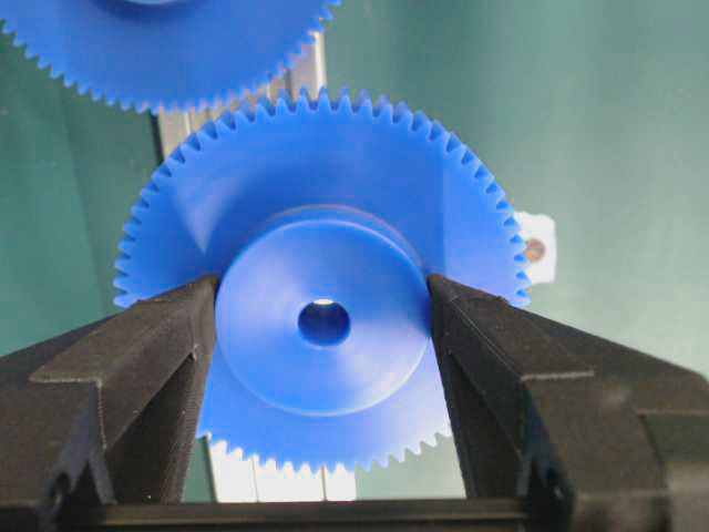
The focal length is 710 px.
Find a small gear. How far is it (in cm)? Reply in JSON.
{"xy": [324, 205], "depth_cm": 16.2}
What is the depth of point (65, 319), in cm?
31.3
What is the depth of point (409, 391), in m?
0.173
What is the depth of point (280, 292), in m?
0.157
